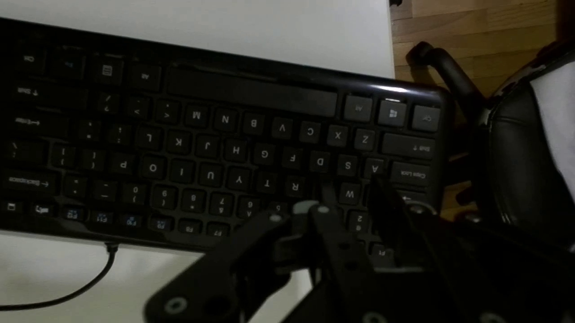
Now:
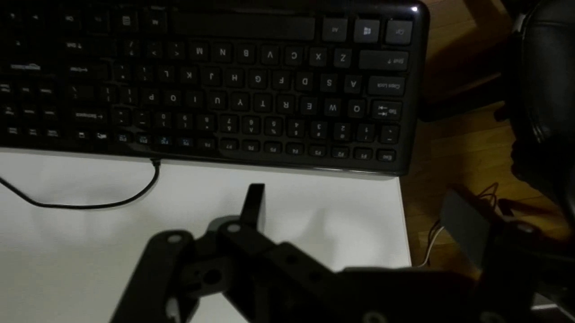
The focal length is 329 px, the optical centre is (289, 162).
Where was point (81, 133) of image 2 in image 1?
[10, 205]
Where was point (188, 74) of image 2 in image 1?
[178, 141]
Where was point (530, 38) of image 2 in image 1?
[495, 132]
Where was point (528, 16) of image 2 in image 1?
[492, 111]
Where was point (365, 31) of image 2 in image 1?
[391, 114]
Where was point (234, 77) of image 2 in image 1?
[236, 149]
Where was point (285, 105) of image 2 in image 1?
[295, 187]
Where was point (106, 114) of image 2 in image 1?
[54, 182]
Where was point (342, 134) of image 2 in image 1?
[359, 226]
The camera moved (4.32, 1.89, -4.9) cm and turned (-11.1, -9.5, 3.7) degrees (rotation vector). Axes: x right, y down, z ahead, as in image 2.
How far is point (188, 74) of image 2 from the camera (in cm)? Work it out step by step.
Same point in image 1: (178, 141)
Lens distortion: small
Corrected for the turn = (178, 141) rotated by (11.1, 9.5, -3.7) degrees = (231, 83)
Shift in x = 231 - 188 = 43 px
Pixels from centre = 231 - 289 = -58 px
Depth = (focal length · move right - pixels from centre · move ahead) / shift = (329 · 4.32 - (-58) · (-4.9)) / 43 = (1421.28 - 284.2) / 43 = 1137.08 / 43 = 26.4 cm
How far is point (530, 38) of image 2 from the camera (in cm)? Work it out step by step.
Same point in image 1: (495, 132)
Lens distortion: small
Corrected for the turn = (495, 132) rotated by (11.1, 9.5, -3.7) degrees = (588, 39)
Shift in x = 588 - 530 = 58 px
Pixels from centre = 588 - 289 = 299 px
Depth = (focal length · move right - pixels from centre · move ahead) / shift = (329 · 4.32 - 299 · (-4.9)) / 58 = (1421.28 - (-1465.1)) / 58 = 2886.38 / 58 = 49.8 cm
